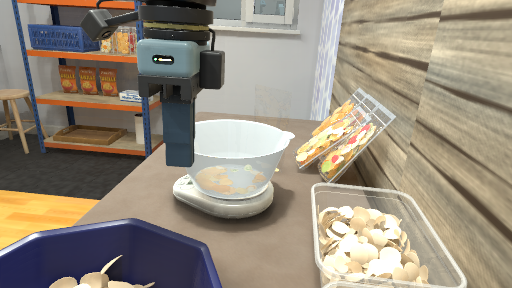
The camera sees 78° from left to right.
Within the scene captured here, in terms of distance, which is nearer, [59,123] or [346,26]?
[346,26]

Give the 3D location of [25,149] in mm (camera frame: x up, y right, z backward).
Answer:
(-43, -1817, -2478)

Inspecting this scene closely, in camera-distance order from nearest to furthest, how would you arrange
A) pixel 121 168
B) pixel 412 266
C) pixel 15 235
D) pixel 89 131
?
pixel 412 266
pixel 15 235
pixel 121 168
pixel 89 131

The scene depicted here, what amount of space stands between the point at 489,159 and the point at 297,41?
2.240 m

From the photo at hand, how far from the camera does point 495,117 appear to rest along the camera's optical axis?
0.320 metres

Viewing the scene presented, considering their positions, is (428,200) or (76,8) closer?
(428,200)

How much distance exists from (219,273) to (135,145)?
2.280m

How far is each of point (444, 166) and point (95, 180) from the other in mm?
2195

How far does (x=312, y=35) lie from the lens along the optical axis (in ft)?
7.834

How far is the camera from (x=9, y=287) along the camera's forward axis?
29.9 cm

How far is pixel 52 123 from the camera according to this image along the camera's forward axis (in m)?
2.861

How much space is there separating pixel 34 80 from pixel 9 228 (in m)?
1.637

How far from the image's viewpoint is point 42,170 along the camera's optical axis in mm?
2233

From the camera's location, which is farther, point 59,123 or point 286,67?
point 59,123

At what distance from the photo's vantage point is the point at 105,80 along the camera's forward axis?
2.480 m

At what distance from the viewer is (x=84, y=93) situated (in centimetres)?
253.7

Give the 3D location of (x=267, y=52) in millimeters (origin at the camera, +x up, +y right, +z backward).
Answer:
(717, 90, -2463)

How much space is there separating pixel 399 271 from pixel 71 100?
2.551 m

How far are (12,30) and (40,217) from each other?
1817 mm

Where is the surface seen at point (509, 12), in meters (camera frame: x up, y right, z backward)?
(0.131, 0.252, -0.312)

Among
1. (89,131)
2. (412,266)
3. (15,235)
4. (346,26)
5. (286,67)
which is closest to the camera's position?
(412,266)

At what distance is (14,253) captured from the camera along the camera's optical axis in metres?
0.304

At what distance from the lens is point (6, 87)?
2748mm
